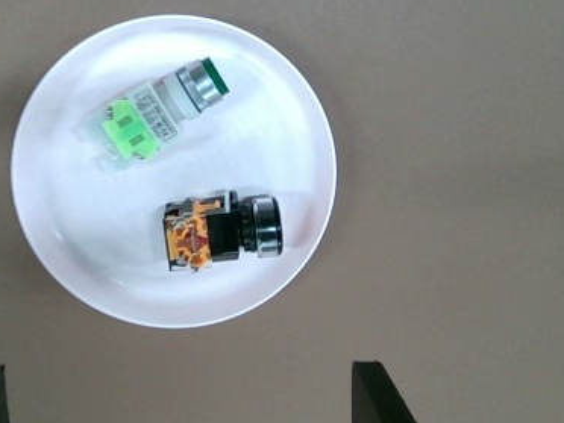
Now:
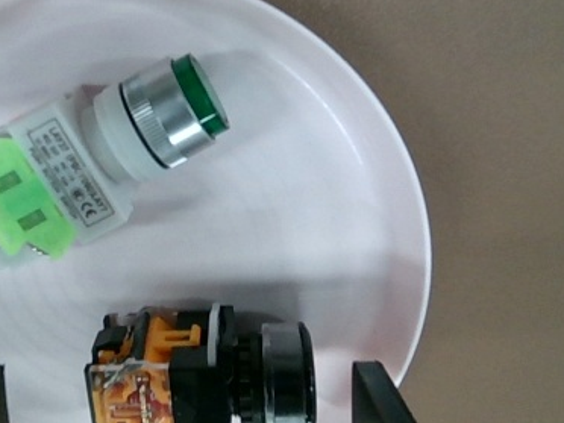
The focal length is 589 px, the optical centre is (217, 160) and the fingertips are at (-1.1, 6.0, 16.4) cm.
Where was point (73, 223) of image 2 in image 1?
[157, 140]
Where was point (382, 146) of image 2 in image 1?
[308, 100]
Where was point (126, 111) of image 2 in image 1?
[181, 84]
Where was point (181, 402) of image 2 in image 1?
[213, 233]
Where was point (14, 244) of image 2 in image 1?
[127, 153]
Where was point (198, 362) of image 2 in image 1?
[221, 212]
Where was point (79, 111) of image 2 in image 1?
[158, 85]
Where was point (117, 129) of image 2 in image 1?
[177, 93]
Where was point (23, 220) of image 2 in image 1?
[132, 140]
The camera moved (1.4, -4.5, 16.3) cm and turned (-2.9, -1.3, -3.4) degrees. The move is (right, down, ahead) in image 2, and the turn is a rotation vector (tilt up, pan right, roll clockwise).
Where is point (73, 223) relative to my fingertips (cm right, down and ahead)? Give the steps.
Match in image 1: (157, 140)
Lens distortion: small
Corrected for the turn = (157, 140) rotated by (2.9, 1.3, 3.4) degrees = (172, 107)
Parallax in y = 107 - 223 = -116 px
Pixels from centre = 107 - 160 = -53 px
Depth = (focal length * move down - pixels from centre * move ahead) / parallax = (589 * (-4.5) - (-53) * 16.3) / (-116) = (-2650.5 - (-863.9)) / (-116) = -1786.6 / (-116) = 15.4 cm
Right of the camera = (x - centre x) * depth / focal length = (73 - 217) * 15.4 / 589 = -3.8 cm
Down from the camera = (y - centre y) * depth / focal length = (223 - 160) * 15.4 / 589 = 1.6 cm
From the fingertips = (right, down, depth) - fingertips = (-3.8, 1.6, 15.4) - (-1.1, 6.0, 16.4) = (-2.7, -4.4, -1.0) cm
Between the fingers? no
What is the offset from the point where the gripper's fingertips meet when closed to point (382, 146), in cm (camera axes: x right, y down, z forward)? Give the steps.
Match in image 1: (308, 100)
Lens distortion: small
Corrected for the turn = (308, 100) rotated by (2.9, 1.3, 3.4) degrees = (327, 75)
Parallax in y = 75 - 146 = -71 px
Pixels from centre = 75 - 160 = -85 px
Depth = (focal length * move down - pixels from centre * move ahead) / parallax = (589 * (-4.5) - (-85) * 16.3) / (-71) = (-2650.5 - (-1385.5)) / (-71) = -1265 / (-71) = 17.8 cm
Right of the camera = (x - centre x) * depth / focal length = (382 - 217) * 17.8 / 589 = 5.0 cm
Down from the camera = (y - centre y) * depth / focal length = (146 - 160) * 17.8 / 589 = -0.4 cm
From the fingertips = (right, down, depth) - fingertips = (5.0, -0.4, 17.8) - (-1.1, 6.0, 16.4) = (6.1, -6.4, 1.4) cm
Between the fingers? no
